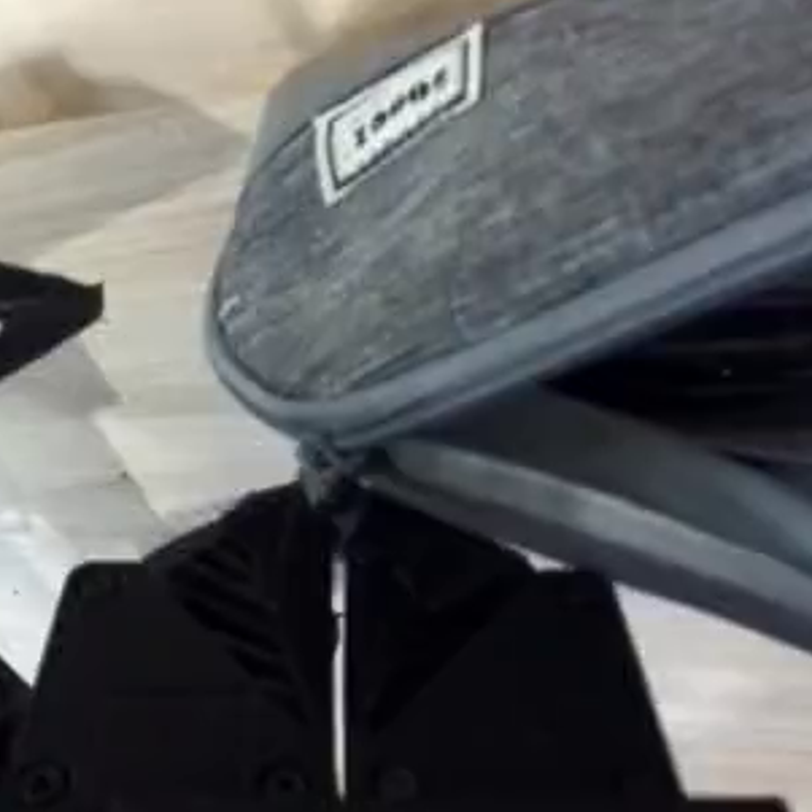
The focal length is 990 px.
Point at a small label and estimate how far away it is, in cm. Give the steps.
Pixel: (432, 90)
Endpoints: (319, 165), (482, 49)
Size in pixels = sqrt((482 - 319)^2 + (165 - 49)^2) = 200 px
Real size ≈ 3.6 cm
Distance from the camera = focal length * real size / size in pixels = 990 * 3.6 / 200 = 17.8 cm
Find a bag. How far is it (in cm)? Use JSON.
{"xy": [659, 303], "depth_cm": 12.8}
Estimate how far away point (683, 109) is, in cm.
13.4
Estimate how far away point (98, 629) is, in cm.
13.9
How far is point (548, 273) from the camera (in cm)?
13.7
